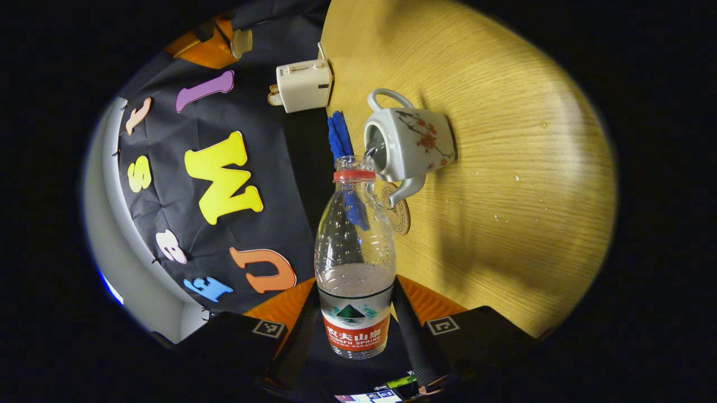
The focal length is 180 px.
If I'm looking through this camera, how far away is the open teapot seen at (411, 146)? Answer in cm. A rough figure will do. 10 cm.
How far does the camera sit from the spot at (376, 312)? Answer in cm. A rough figure will do. 9 cm.
What's the range from the camera to the spot at (418, 135)? Answer in cm. A rough figure will do. 10 cm.
Who's farther from the camera here, the spot at (275, 84) or the spot at (426, 322)? The spot at (275, 84).
What's the distance from my viewpoint to the spot at (438, 88)? Answer in cm. A rough figure will do. 10 cm.
the spot at (288, 212) or the spot at (340, 118) nearer to camera The spot at (340, 118).
